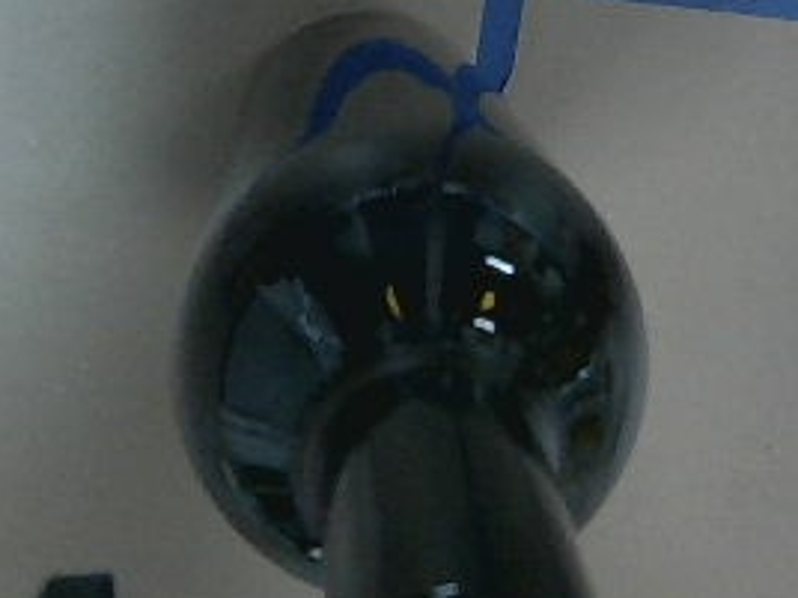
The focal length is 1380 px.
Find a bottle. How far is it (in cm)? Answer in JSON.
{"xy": [412, 391], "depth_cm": 16.5}
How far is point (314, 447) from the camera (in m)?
0.173
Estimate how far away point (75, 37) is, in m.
0.344
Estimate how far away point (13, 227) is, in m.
0.354
